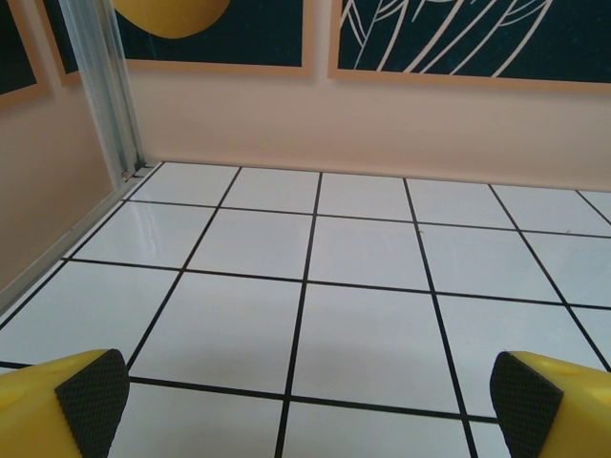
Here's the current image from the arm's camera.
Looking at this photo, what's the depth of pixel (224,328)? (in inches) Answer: 10.1 inches, roughly.
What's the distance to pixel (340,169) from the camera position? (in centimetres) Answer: Somewhere near 49.1 centimetres.
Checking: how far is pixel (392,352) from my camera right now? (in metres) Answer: Estimated at 0.244 metres.
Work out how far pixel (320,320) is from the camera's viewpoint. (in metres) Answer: Somewhere near 0.265 metres.
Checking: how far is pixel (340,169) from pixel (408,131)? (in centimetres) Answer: ~9.5 centimetres
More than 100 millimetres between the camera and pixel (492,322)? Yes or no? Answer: Yes
